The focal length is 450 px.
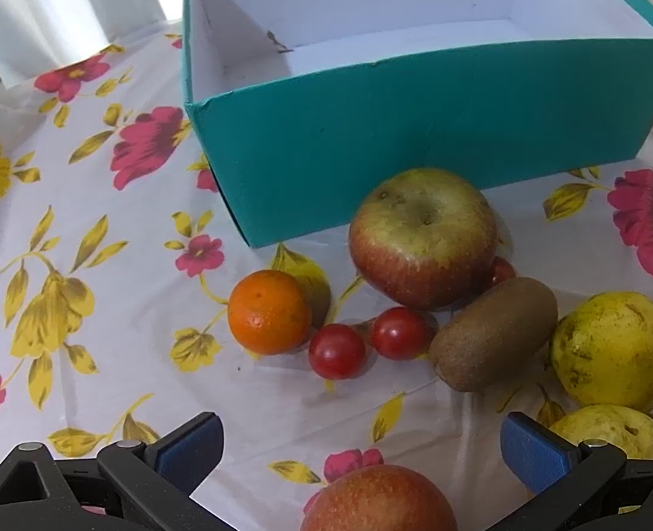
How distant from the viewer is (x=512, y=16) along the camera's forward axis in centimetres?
36.7

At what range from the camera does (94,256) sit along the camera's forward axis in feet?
0.914

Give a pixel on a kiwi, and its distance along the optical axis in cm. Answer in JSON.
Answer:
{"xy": [492, 332], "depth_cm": 17.9}

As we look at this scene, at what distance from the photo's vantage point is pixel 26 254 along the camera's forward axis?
29.1 cm

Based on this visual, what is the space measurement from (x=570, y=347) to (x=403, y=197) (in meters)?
0.099

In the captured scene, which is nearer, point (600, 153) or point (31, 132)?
point (600, 153)

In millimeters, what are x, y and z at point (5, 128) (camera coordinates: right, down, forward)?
(-311, -139, 341)

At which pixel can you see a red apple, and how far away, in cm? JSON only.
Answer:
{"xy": [380, 503], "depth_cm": 13.8}

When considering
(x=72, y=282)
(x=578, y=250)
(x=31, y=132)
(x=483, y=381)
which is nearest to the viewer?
(x=483, y=381)

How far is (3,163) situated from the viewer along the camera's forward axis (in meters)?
0.336

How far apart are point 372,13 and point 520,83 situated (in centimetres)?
21.4

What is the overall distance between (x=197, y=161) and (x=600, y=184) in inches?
10.93

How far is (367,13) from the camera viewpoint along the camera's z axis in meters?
0.352

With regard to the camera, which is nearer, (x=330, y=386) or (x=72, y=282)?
(x=330, y=386)

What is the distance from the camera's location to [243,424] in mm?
211

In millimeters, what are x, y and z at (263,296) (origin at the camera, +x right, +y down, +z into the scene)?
(-29, 14, 207)

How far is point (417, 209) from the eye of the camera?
0.196 m

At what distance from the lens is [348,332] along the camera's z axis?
0.687 feet

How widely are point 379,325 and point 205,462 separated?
11.1 centimetres

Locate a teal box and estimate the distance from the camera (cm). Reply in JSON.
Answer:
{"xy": [419, 149], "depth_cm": 22.1}

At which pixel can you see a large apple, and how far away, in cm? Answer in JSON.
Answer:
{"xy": [422, 237], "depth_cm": 18.8}
